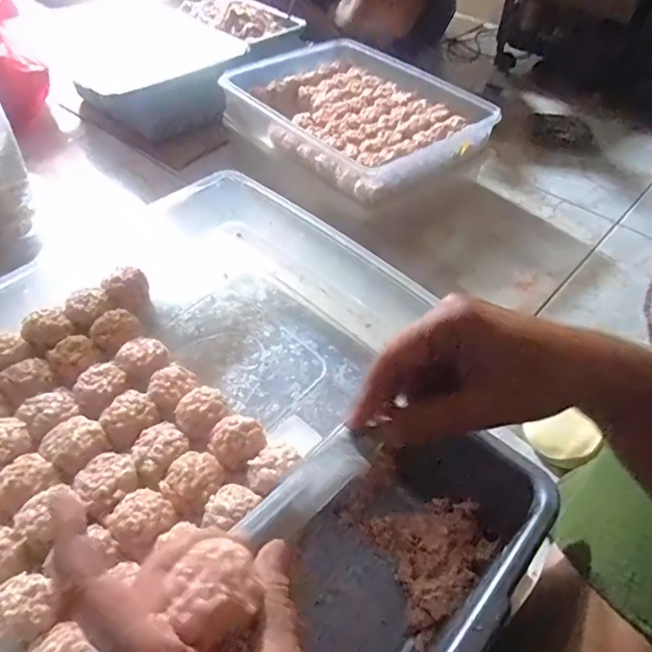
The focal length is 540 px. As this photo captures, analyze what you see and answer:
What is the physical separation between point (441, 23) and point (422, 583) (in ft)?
3.728

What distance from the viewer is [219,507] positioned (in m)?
0.345

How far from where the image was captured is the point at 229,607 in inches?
8.30

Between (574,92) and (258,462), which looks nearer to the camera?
(258,462)

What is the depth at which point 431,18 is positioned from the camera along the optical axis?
1148 mm

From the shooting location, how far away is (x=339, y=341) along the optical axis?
1.542 feet

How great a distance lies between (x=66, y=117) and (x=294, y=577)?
940 millimetres

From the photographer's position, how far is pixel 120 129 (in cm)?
98.5

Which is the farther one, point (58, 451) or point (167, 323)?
point (167, 323)

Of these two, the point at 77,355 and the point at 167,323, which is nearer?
the point at 77,355

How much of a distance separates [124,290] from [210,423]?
0.518 ft

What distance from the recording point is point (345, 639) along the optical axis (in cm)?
42.8

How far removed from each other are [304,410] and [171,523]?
0.435 ft

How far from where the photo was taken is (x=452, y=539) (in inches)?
17.66

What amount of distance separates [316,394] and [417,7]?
39.76 inches

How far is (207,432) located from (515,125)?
1.093 metres

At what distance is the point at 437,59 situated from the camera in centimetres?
127.8

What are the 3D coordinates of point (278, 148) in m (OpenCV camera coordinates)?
(-0.072, -0.267, 0.809)

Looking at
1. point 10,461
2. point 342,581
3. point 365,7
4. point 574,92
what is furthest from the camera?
point 574,92

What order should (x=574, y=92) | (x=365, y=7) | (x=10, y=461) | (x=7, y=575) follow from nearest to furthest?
(x=7, y=575), (x=10, y=461), (x=365, y=7), (x=574, y=92)

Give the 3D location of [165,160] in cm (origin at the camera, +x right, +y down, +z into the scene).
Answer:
(-29.9, -30.8, 99.8)

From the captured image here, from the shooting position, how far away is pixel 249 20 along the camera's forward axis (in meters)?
1.003

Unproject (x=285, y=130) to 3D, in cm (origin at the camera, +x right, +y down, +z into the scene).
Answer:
(-5.8, -28.4, 77.9)
